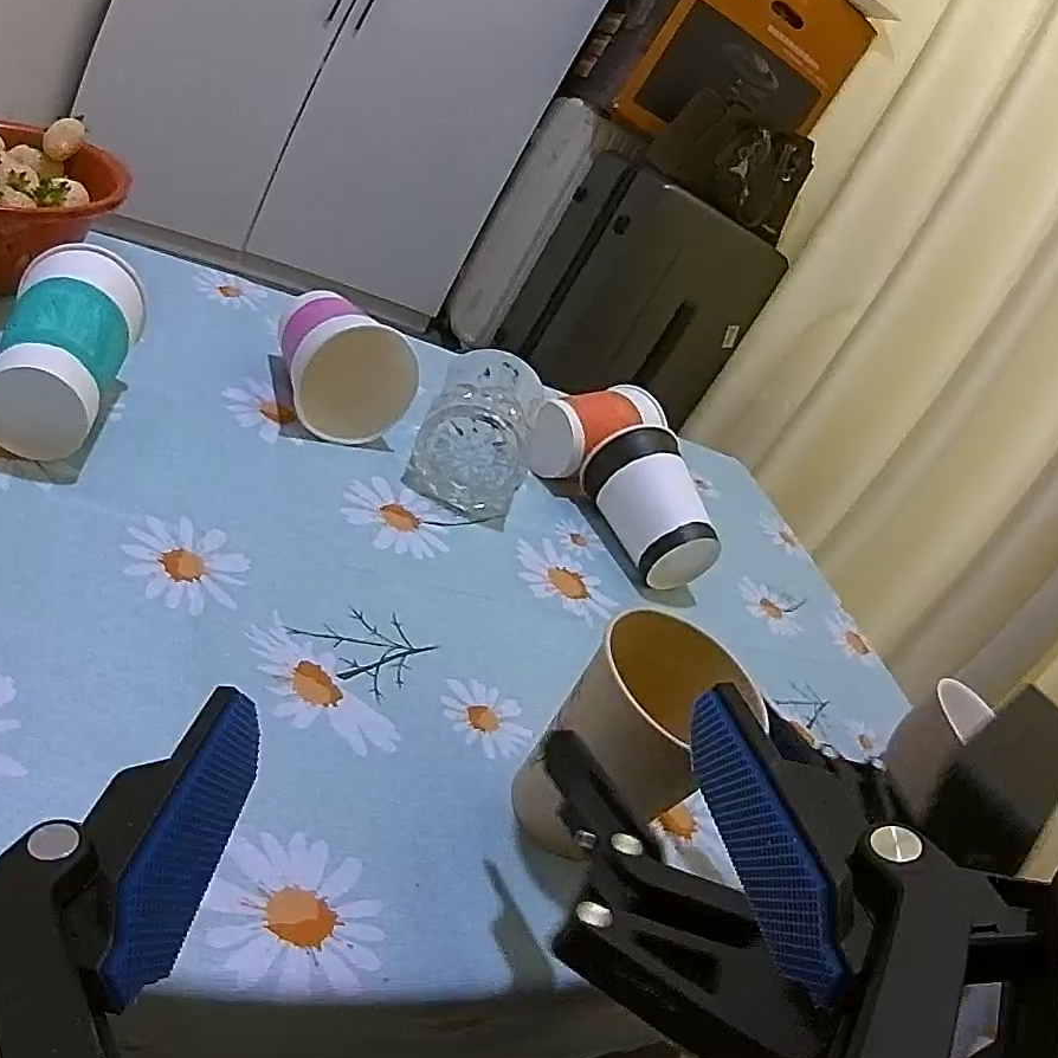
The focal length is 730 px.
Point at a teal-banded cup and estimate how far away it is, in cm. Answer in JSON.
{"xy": [77, 314], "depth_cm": 28.5}
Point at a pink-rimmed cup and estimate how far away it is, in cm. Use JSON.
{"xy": [354, 367], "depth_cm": 40.2}
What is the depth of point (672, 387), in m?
1.433
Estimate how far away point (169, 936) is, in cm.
7.6
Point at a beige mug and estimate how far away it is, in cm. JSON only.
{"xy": [630, 703], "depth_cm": 22.1}
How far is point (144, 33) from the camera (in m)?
1.193
